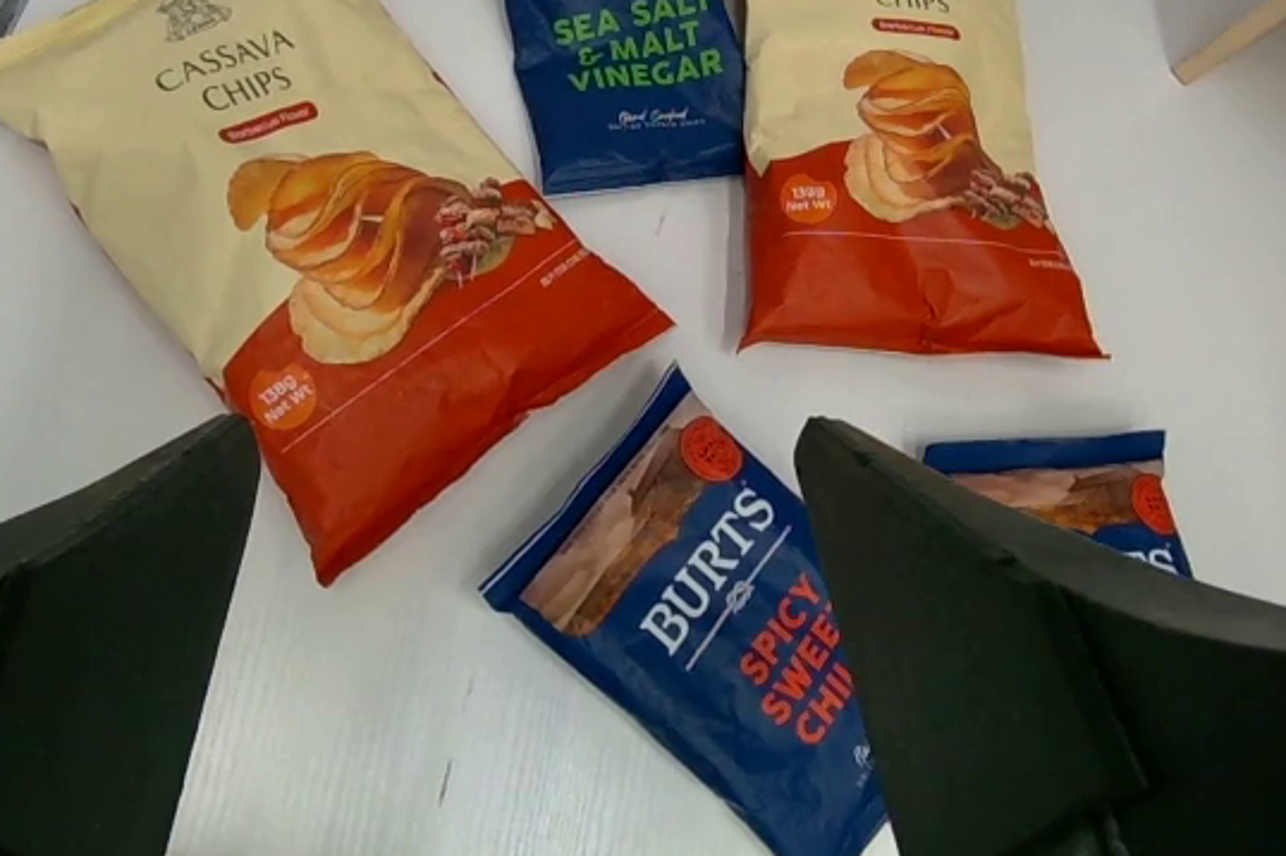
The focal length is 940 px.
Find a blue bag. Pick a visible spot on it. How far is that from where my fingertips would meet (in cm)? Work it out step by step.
Where the fingertips would meet: at (534, 443), depth ≈ 14.9 cm
Blue bag: at (629, 60), depth ≈ 49.0 cm
Ahead = object depth - fingertip depth = 49.0 - 14.9 = 34.1 cm
Right of the fingertips ≈ 4.6 cm
Down from the fingertips ≈ -15.7 cm
Distance = √(ahead² + right² + down²) = √(34.1² + 4.6² + (-15.7)²) = 37.8 cm
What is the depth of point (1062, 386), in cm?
49.1
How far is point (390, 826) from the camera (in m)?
0.360
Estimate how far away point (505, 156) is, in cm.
45.3
